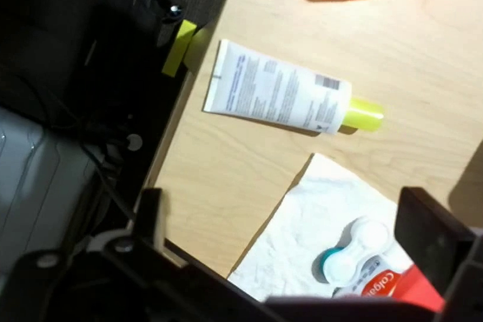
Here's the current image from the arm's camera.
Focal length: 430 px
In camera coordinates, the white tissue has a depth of 35.3 cm.
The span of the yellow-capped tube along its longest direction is 12.7 cm.
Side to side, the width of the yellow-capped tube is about 4.4 cm.
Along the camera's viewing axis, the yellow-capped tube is 30.5 cm out.
